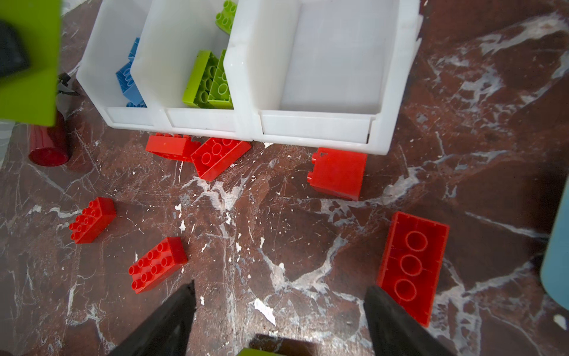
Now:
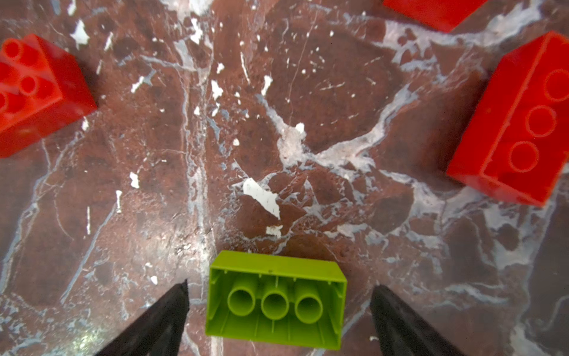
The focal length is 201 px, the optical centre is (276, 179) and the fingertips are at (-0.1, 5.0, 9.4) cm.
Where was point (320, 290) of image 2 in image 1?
out of view
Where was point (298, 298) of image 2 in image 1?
out of view
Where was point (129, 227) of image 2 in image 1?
[199, 329]
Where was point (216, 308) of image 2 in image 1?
out of view
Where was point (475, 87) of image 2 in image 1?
[384, 231]
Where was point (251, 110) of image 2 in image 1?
[255, 257]
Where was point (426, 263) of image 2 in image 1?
out of view
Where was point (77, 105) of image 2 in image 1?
[179, 263]
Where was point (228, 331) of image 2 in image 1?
out of view
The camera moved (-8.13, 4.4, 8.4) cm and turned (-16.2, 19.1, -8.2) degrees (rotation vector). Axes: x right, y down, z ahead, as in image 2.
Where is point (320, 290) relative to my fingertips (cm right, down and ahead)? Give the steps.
Same point in image 1: out of view, so can't triangulate
Estimated depth ≈ 10.3 cm
Right of the camera ≈ 2.2 cm
Down from the camera ≈ 5.3 cm
From the fingertips = (right, down, depth) - fingertips = (2.2, 5.3, 10.3) - (-0.1, 5.0, 9.4) = (2.3, 0.3, 0.9) cm
Between the fingers? maybe
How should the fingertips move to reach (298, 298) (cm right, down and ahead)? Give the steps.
Same point in image 1: out of view, so can't triangulate
Estimated depth ≈ 9.4 cm
Right of the camera ≈ 1.0 cm
Down from the camera ≈ 5.2 cm
From the fingertips = (right, down, depth) - fingertips = (1.0, 5.2, 9.4) - (-0.1, 5.0, 9.4) = (1.1, 0.2, 0.0) cm
Between the fingers? yes
